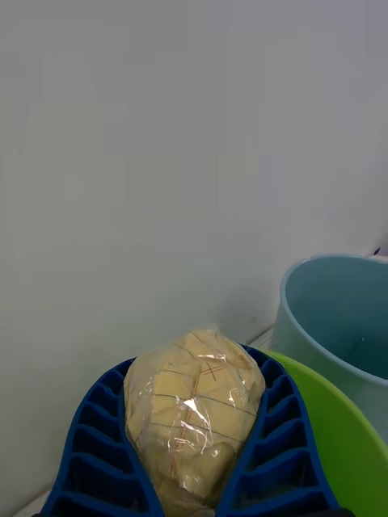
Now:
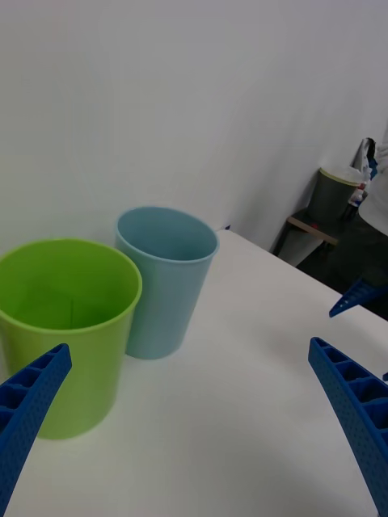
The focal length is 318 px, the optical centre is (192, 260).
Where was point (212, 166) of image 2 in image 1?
[372, 173]
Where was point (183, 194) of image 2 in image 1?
[334, 218]
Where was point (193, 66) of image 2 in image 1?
[372, 18]
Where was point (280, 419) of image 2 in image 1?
out of view
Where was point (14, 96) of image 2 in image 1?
[115, 106]
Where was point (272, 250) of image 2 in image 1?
out of view
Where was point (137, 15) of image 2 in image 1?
out of view
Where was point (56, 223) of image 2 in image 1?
[178, 291]
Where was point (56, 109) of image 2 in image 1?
[180, 119]
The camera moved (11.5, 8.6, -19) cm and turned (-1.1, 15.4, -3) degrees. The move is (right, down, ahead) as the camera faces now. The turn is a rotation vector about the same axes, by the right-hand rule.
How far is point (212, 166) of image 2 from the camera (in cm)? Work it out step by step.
Match in image 1: (372, 173)
Lens distortion: small
Without the rotation = (372, 173) rotated by (1.1, -15.4, 3) degrees = (276, 182)
Disparity in x = 276 − 212 = 64 px
Pixels from centre = 276 − 192 = 84 px
Depth = (focal length × move right − pixels from centre × move ahead) ÷ disparity = (318 × 11.5 − 84 × (-19)) ÷ 64 = (3657 − (-1596)) ÷ 64 = 5253 ÷ 64 = 82.1 cm
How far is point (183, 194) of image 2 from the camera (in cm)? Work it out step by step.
Match in image 1: (334, 218)
Lens distortion: small
Without the rotation = (334, 218) rotated by (1.1, -15.4, 3) degrees = (243, 220)
Disparity in x = 243 − 183 = 60 px
Pixels from centre = 243 − 192 = 51 px
Depth = (focal length × move right − pixels from centre × move ahead) ÷ disparity = (318 × 11.5 − 51 × (-19)) ÷ 60 = (3657 − (-969)) ÷ 60 = 4626 ÷ 60 = 77.1 cm
